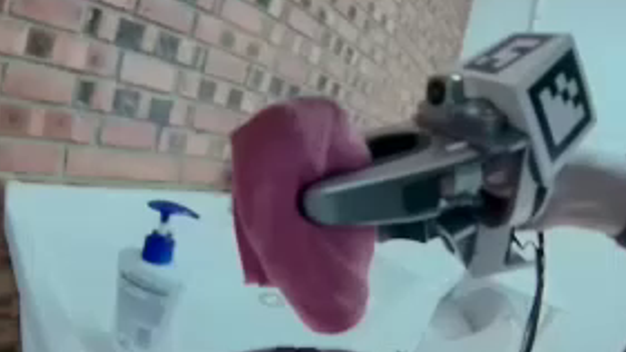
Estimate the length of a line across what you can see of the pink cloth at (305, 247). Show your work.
Physical size ≈ 13.7 cm
Endpoints: (297, 101), (310, 328)
Size in pixels = √((310 − 297)² + (328 − 101)²) = 227 px
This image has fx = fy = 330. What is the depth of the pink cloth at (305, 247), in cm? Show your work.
Distance from the camera = focal length × physical size / size in pixels = 330 × 13.7 / 227 = 19.9 cm
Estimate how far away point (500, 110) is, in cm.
17.3
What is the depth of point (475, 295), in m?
1.27
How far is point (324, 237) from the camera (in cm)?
18.9
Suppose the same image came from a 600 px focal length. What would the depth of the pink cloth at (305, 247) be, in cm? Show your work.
Distance from the camera = focal length × physical size / size in pixels = 600 × 13.7 / 227 = 36.2 cm
